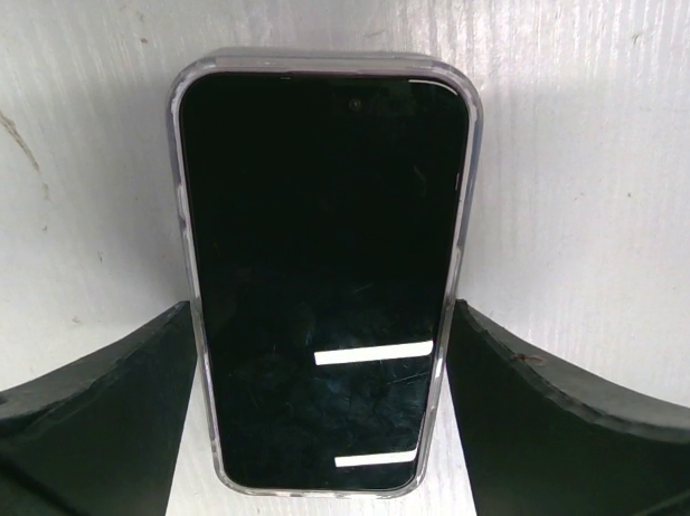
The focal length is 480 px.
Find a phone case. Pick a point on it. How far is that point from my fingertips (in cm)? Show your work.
Where the fingertips would meet: pixel (324, 310), depth ≈ 14.9 cm
Phone case: pixel (246, 60), depth ≈ 11.9 cm
Forward = object depth − fingertip depth = 11.9 − 14.9 = -3.0 cm
Right of the fingertips ≈ -1.9 cm
Down from the fingertips ≈ -6.5 cm
Distance = √(forward² + right² + down²) = √((-3.0)² + (-1.9)² + (-6.5)²) = 7.4 cm
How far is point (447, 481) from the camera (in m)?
0.193
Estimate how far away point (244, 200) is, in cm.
12.6
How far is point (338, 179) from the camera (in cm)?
12.3
